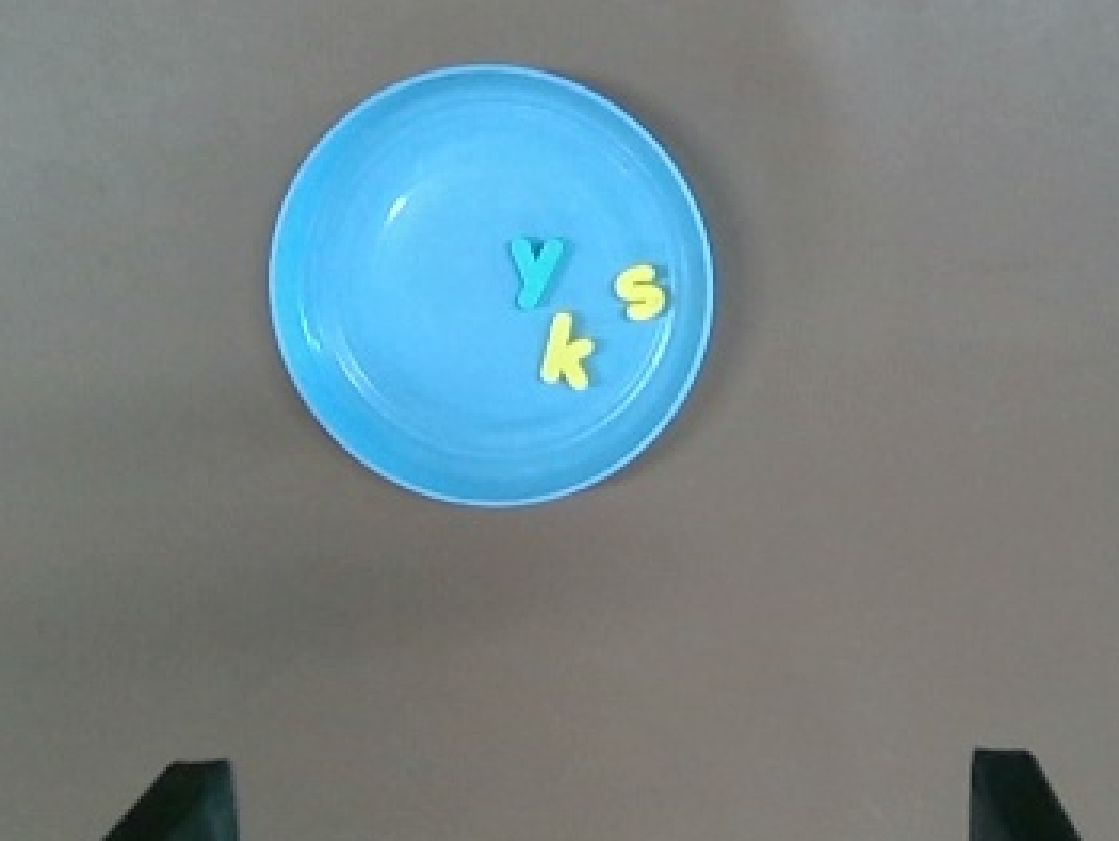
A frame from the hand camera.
Query: How wide is the blue plate near x=394, y=270, so I know how far to open the claw?
Result: ~7.8 in
Query: If I'm looking through this camera, how far away is the blue plate near x=394, y=270?
Result: ~22.3 in
